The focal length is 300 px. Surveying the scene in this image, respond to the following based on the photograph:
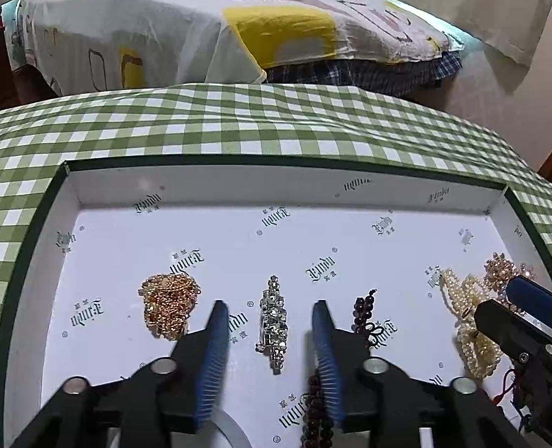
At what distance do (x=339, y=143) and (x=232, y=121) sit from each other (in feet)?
0.290

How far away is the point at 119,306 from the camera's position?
0.128m

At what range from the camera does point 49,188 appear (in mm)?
125

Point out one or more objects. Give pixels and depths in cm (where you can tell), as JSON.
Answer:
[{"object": "pearls", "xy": [473, 340], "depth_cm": 13.6}, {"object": "gold chain", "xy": [168, 299]}, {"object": "dark red bead bracelet", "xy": [320, 433]}, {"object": "white tray", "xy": [222, 187], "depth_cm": 17.0}]

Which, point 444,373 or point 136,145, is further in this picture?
point 136,145

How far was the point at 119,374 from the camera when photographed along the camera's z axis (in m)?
0.107

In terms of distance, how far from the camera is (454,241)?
7.60 inches

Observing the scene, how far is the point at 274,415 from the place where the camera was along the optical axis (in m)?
0.109

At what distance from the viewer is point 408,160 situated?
23.4 centimetres

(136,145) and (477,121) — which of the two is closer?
(136,145)

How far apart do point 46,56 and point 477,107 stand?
2.006 meters

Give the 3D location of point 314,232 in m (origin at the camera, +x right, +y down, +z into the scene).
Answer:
(0.023, 0.005, 0.176)

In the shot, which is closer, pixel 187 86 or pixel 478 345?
pixel 478 345

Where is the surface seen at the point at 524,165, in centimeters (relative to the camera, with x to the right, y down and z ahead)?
(43.1, -10.6, 38.1)

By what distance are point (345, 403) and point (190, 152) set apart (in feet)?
0.618

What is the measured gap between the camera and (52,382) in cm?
9.5

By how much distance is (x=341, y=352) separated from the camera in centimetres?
8.5

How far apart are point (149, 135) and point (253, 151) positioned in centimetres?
8.4
